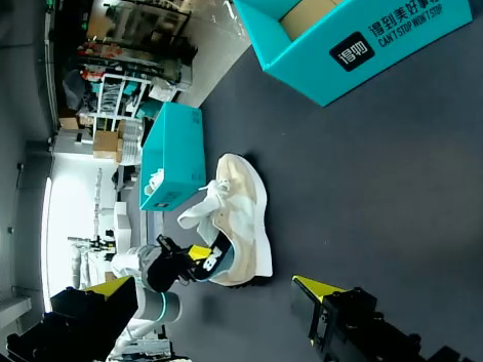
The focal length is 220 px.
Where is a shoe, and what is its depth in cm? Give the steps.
Position in the image: (233, 207)
Edge pixels: (210, 183), (261, 276)
Size in the image = sqrt((261 - 210)^2 + (276 - 183)^2) = 106 px
Actual size ≈ 20.7 cm
Depth = focal length * actual size / size in the image = 220 * 20.7 / 106 = 43.0 cm
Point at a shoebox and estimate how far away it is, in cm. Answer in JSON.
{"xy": [173, 148], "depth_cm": 63.5}
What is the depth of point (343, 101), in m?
0.274
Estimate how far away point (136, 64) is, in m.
2.697
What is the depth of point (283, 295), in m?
0.366
